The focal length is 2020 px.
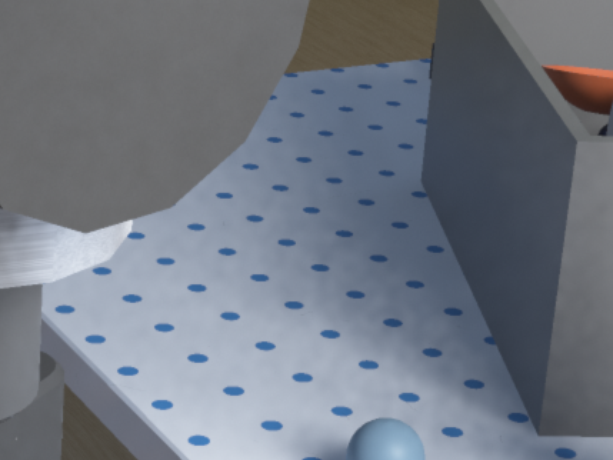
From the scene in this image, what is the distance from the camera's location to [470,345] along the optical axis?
118.8 centimetres

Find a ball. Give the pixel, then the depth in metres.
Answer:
[385, 457], 0.992 metres

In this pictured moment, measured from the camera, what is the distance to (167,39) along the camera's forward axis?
40.5 centimetres

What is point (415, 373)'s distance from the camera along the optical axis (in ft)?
3.765

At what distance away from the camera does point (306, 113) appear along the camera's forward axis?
5.096 ft

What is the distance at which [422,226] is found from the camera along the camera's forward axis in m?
1.356

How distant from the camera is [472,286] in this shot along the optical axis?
1259mm

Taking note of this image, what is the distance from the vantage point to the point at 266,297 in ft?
4.035

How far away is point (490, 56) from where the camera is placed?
4.009 feet

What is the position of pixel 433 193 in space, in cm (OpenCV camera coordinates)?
(8.8, -2.5, 138.7)
